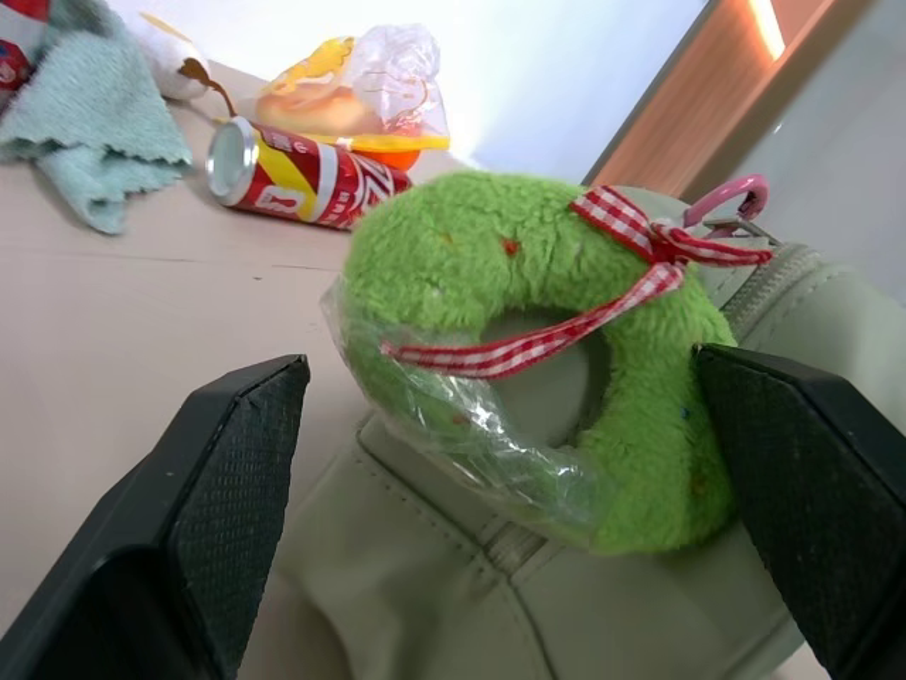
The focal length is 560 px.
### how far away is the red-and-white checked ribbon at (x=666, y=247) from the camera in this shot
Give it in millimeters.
95 millimeters.

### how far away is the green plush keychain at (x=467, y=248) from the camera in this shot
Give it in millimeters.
97 millimeters.

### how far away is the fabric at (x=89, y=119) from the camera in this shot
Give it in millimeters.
276 millimeters.

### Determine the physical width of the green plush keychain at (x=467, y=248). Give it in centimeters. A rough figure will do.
6 centimeters.

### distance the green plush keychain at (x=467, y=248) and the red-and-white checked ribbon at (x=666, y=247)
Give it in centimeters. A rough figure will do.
3 centimeters.

